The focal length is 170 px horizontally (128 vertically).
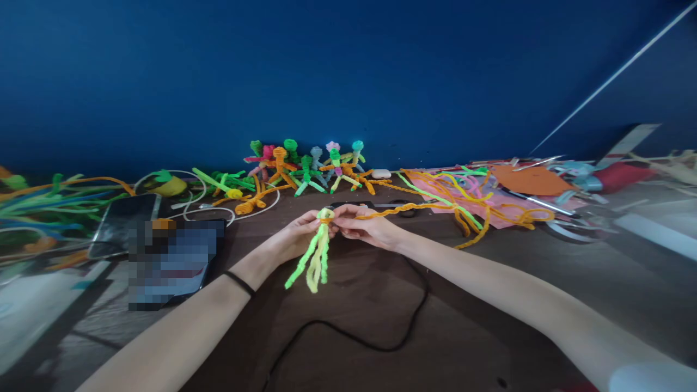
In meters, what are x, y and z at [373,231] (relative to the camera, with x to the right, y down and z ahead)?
(0.043, 0.062, 0.239)

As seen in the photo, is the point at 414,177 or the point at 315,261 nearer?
the point at 315,261

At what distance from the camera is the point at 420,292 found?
0.791ft

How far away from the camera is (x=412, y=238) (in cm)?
24.5

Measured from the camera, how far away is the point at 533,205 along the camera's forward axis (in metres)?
0.394

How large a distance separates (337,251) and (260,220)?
0.575 feet

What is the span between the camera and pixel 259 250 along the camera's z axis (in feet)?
0.798

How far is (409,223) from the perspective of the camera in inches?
14.01

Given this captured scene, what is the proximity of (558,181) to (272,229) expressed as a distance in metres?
0.704

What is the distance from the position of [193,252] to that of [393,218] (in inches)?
14.30

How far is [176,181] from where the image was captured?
0.372 m

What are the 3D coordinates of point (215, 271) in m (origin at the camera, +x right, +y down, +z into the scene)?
(-0.183, 0.141, 0.250)

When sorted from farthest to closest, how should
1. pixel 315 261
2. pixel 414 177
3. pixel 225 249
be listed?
pixel 414 177 → pixel 225 249 → pixel 315 261

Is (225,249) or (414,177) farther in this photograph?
(414,177)

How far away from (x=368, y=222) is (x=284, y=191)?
10.28 inches

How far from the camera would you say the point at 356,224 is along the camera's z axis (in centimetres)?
24.3

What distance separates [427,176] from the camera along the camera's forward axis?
1.536 feet

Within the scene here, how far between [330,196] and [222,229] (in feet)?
0.755

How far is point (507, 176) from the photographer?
0.465 metres

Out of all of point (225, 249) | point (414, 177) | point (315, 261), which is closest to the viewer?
point (315, 261)

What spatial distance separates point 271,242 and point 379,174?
1.145 ft

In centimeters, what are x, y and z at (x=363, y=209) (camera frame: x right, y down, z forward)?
(3.3, 2.4, 27.3)
